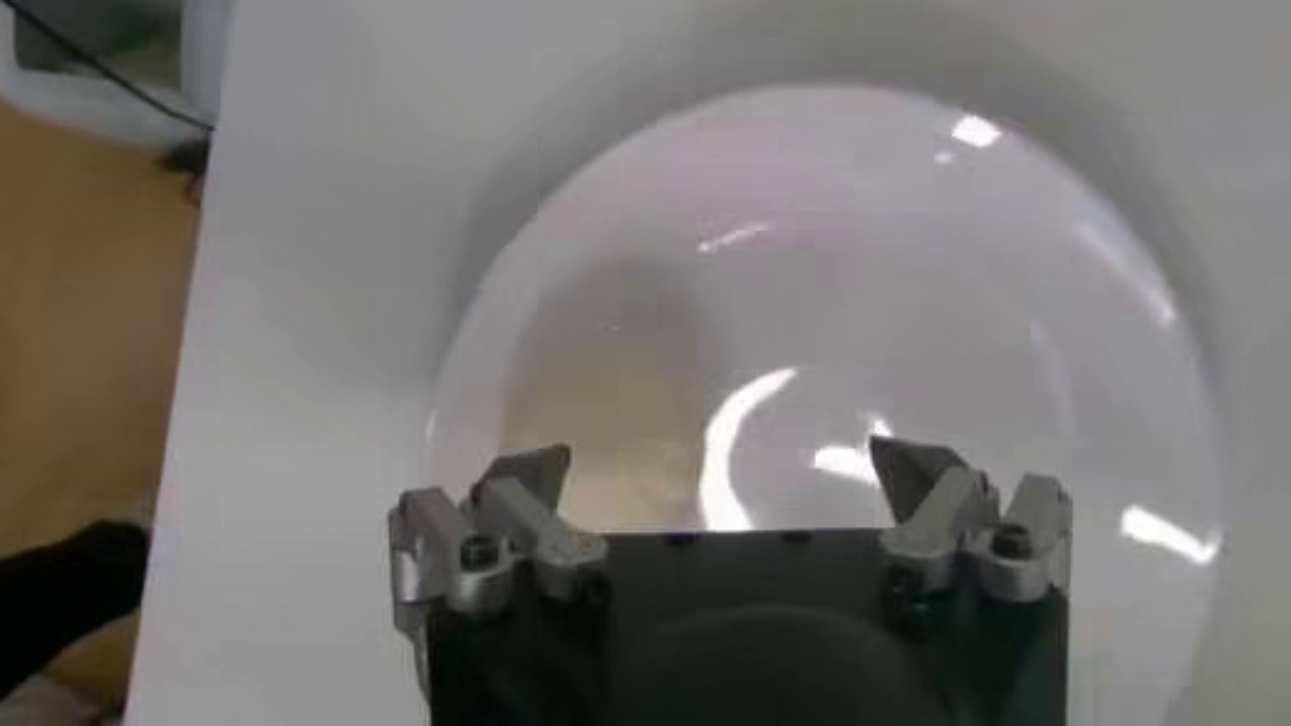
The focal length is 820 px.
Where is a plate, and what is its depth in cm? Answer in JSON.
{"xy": [1094, 236], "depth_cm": 32.9}
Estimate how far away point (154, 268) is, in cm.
107.0
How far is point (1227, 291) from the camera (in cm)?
35.5
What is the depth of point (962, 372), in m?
0.338
